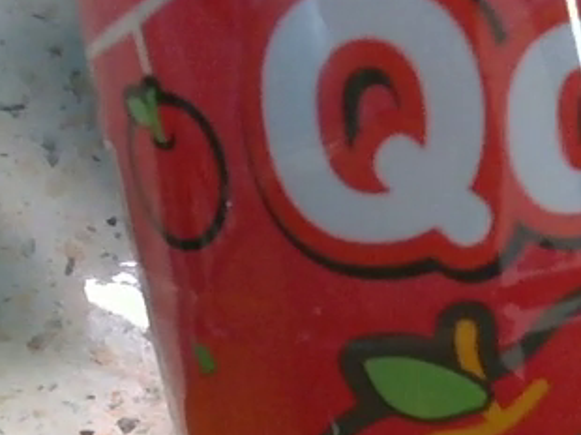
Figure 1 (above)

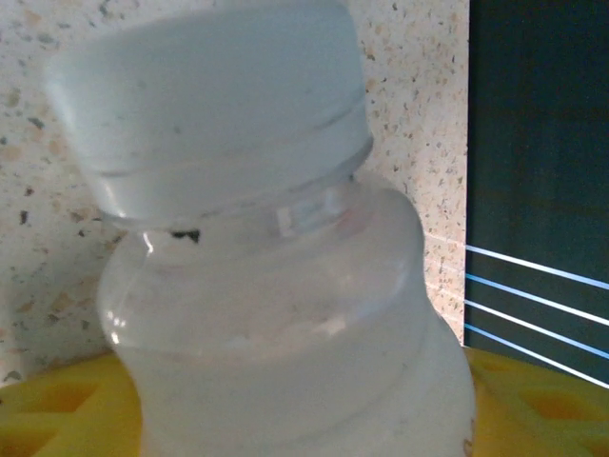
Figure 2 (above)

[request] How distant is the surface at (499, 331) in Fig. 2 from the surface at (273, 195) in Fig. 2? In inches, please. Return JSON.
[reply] {"value_in": 6.8}
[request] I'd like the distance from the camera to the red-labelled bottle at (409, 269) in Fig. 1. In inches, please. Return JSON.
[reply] {"value_in": 2.0}
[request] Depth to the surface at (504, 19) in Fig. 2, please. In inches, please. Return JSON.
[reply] {"value_in": 5.2}
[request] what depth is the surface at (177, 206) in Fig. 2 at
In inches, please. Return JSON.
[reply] {"value_in": 2.9}
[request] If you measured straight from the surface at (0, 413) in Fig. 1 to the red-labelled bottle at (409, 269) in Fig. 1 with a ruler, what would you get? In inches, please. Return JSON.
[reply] {"value_in": 3.4}
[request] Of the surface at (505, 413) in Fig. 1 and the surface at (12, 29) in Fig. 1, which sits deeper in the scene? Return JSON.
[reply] {"value": "surface at (12, 29) in Fig. 1"}
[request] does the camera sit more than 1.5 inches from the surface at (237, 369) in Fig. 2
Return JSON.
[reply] {"value": true}
